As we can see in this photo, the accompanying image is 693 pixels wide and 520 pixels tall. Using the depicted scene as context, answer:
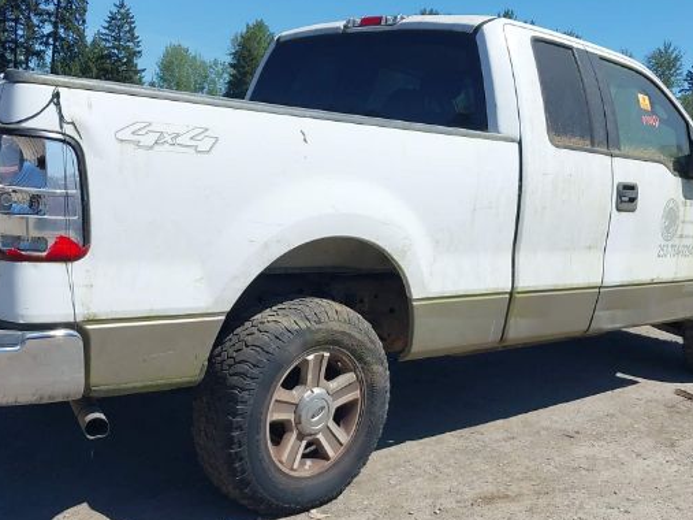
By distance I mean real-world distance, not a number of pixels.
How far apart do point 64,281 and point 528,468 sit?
8.66 ft

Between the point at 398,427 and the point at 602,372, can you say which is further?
the point at 602,372

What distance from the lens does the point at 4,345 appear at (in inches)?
109

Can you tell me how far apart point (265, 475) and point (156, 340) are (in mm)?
773

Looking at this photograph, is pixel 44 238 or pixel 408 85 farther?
pixel 408 85

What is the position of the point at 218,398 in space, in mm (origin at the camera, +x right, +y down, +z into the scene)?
(-490, 529, 3346)

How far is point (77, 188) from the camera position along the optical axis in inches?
112

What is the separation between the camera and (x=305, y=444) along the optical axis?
368 cm

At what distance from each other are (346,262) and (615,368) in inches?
142

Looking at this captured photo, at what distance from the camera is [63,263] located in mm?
2846

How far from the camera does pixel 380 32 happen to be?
5.05 m

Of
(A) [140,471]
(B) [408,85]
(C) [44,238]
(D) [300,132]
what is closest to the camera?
(C) [44,238]

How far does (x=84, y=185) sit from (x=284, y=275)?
1253 mm

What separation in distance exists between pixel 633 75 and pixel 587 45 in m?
0.59

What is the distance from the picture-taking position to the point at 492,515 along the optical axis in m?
3.88

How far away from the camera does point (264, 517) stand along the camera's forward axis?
3644 millimetres

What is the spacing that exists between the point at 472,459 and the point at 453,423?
0.57 metres

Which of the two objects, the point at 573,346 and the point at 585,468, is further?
the point at 573,346

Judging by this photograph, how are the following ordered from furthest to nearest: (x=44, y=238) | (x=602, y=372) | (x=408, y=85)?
1. (x=602, y=372)
2. (x=408, y=85)
3. (x=44, y=238)

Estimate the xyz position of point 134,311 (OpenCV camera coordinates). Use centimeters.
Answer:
(-73, 18, 302)

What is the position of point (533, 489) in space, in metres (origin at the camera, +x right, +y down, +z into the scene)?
(0.89, 1.09, 4.20)

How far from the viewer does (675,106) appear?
5.75 metres

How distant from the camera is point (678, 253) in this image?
566cm
